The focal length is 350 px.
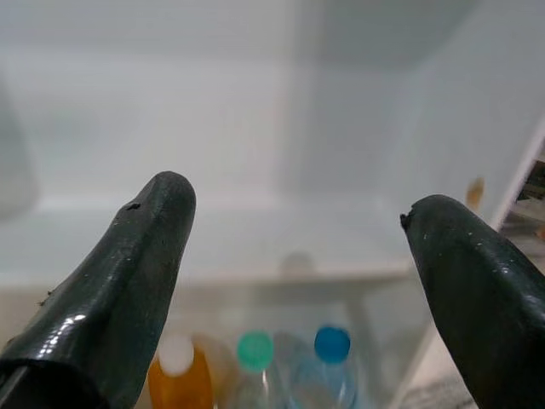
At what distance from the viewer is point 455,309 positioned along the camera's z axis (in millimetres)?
77

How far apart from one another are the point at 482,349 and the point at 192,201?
0.08 meters

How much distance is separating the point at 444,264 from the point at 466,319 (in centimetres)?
1.3

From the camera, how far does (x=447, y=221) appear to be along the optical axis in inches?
3.33

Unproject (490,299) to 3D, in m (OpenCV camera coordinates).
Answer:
(0.042, 0.019, 0.067)

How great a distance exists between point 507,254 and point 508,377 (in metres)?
0.02

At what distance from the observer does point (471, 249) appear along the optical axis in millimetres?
74

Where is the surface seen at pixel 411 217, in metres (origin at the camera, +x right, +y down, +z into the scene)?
(0.041, 0.005, 0.102)

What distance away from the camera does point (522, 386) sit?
0.207ft

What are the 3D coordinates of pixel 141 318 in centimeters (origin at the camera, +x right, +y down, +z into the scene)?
(-2.5, 2.2, 6.5)

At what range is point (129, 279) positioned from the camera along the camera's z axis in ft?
0.20

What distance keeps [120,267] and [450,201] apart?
0.08 meters

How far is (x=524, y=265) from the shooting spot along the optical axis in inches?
2.63

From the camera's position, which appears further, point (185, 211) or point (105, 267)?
point (185, 211)

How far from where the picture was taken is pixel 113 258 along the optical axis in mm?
63

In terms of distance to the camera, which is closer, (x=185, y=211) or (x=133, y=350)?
(x=133, y=350)

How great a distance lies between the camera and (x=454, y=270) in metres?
0.08

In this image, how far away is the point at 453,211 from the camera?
0.09m
